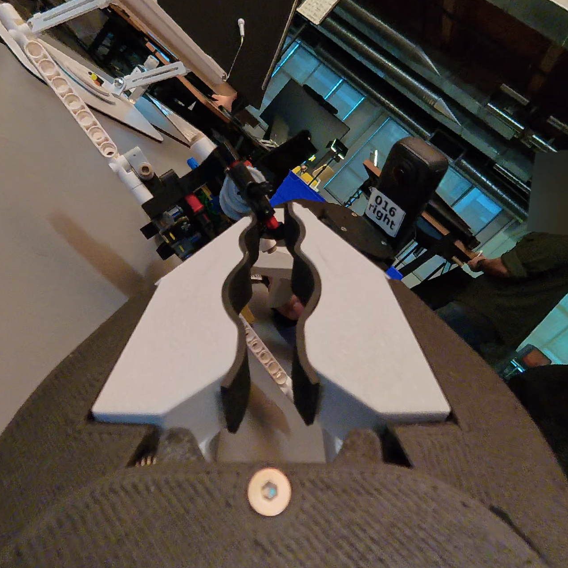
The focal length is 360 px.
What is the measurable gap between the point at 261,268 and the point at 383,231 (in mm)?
143

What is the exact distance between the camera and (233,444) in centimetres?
19.7

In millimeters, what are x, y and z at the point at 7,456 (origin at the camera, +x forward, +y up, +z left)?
(60, -27, 45)

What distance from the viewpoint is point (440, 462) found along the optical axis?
0.202ft

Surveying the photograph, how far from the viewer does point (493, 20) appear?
3445 millimetres

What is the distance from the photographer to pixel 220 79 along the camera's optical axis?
49.2 cm

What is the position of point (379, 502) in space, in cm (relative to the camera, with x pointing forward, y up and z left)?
(5.3, -2.9, -1.3)

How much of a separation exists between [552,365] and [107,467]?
42.1 cm

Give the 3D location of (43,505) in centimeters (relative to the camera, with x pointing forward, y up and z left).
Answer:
(5.5, -3.1, 3.5)

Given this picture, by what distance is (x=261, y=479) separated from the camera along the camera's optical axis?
0.182 feet

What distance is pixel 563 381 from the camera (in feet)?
1.09

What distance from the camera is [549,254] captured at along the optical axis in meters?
1.68

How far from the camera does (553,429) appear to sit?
0.982 ft

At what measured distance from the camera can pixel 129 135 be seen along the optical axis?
45.4 cm
